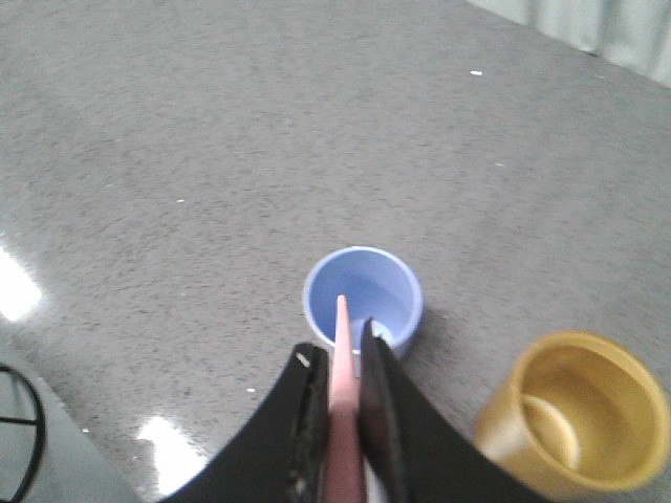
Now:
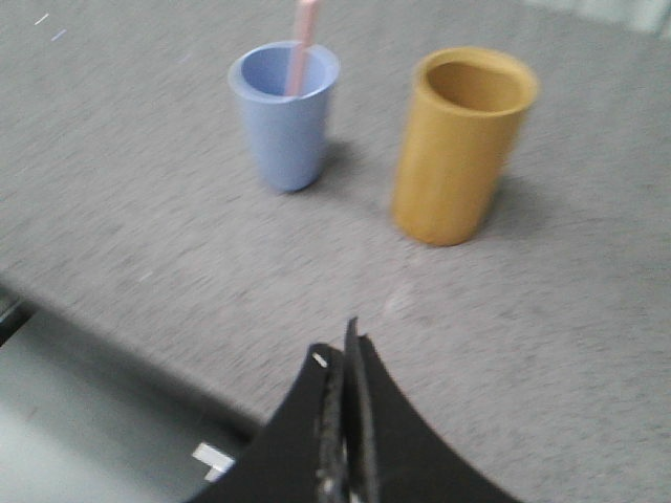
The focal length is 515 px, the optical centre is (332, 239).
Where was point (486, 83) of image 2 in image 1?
[615, 375]
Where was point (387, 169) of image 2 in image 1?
[480, 362]
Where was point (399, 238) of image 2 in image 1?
hidden
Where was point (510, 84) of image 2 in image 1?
[644, 398]
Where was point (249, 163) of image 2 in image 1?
hidden
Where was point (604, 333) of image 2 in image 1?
out of view
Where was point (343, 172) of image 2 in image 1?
[428, 356]
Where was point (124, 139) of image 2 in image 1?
[209, 265]
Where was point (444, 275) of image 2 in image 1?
out of view
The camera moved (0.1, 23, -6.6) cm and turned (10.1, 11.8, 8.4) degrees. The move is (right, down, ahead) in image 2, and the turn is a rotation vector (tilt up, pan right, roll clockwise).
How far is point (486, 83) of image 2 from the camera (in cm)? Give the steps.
Same point in image 1: (615, 375)
Lens distortion: small
With the camera's turn undone = (615, 375) rotated by (-10.1, -11.8, -8.4) degrees = (523, 425)
Disparity in y = 425 - 83 = 342 px
Pixels from centre = 425 - 239 = 186 px
Depth = (focal length * move down - pixels from centre * move ahead) / disparity = (515 * 23 - 186 * (-6.6)) / 342 = (11845 - (-1227.6)) / 342 = 13072.6 / 342 = 38.2 cm
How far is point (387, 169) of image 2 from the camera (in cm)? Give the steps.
Same point in image 1: (480, 362)
Lens distortion: small
With the camera's turn undone = (480, 362) rotated by (-10.1, -11.8, -8.4) degrees = (398, 440)
Disparity in y = 440 - 169 = 271 px
Pixels from centre = 440 - 239 = 201 px
Depth = (focal length * move down - pixels from centre * move ahead) / disparity = (515 * 23 - 201 * (-6.6)) / 271 = (11845 - (-1326.6)) / 271 = 13171.6 / 271 = 48.6 cm
